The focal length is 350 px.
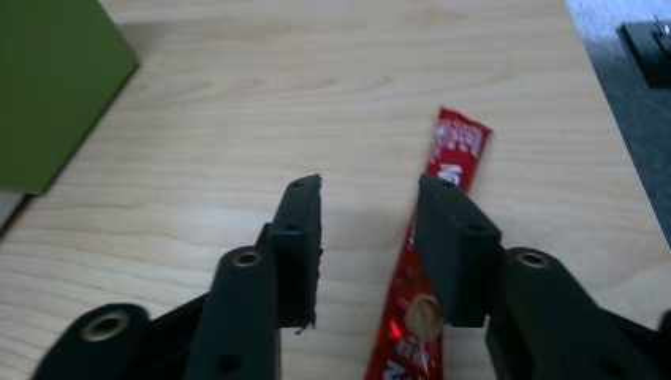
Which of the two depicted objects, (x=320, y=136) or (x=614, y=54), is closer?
(x=320, y=136)

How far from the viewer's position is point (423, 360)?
91mm

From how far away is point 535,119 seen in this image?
0.168 meters

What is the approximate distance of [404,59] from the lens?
0.689ft

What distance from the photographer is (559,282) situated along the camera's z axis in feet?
0.206

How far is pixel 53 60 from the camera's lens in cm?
19.0

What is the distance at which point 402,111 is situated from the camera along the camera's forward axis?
0.184m

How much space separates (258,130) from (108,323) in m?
0.147

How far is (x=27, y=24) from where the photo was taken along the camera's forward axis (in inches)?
6.98

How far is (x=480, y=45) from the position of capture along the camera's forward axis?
20.6 centimetres

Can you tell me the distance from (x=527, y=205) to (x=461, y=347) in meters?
0.072

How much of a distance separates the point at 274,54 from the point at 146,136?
9.9 cm

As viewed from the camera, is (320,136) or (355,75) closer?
(320,136)

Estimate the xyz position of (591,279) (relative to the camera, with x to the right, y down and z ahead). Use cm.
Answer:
(9.2, 3.2, 12.3)

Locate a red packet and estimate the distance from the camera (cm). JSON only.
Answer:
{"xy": [458, 148], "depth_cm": 16.0}

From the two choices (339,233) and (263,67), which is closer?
(339,233)

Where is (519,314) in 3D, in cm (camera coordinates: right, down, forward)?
(3.3, 2.2, 6.0)

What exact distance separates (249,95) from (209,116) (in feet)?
0.089
